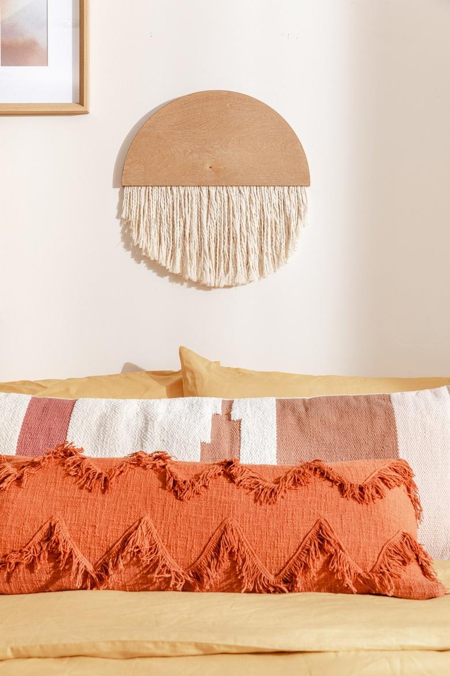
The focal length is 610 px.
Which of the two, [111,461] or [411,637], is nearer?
[411,637]

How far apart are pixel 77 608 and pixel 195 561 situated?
0.60ft

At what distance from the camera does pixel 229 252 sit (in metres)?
1.59

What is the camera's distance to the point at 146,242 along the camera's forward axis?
160cm

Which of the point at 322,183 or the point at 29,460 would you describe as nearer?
the point at 29,460

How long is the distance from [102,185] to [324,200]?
0.58 metres

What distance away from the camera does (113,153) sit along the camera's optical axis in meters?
1.61

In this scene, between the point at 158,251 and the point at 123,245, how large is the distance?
0.10 meters

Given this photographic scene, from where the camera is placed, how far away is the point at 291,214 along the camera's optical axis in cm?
158

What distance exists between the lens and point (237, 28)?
5.21 ft

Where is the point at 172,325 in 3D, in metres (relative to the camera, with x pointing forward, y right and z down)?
(1.63, -0.14, -0.03)

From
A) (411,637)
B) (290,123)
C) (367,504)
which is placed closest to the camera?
(411,637)

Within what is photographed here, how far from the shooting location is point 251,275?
1599 mm

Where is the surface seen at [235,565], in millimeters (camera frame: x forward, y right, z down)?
(905, 16, 337)

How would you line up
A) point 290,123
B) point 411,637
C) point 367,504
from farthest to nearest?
point 290,123 → point 367,504 → point 411,637

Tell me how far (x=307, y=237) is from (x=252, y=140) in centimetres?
29

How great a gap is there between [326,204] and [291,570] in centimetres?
100

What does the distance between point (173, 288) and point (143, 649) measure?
1.02 m

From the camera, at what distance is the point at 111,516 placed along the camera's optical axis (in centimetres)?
93

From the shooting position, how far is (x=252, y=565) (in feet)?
2.97

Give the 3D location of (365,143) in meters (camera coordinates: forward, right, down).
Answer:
(1.60, 0.37, -0.51)

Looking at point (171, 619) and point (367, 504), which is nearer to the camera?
point (171, 619)

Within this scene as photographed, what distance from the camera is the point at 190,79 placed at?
5.23 feet
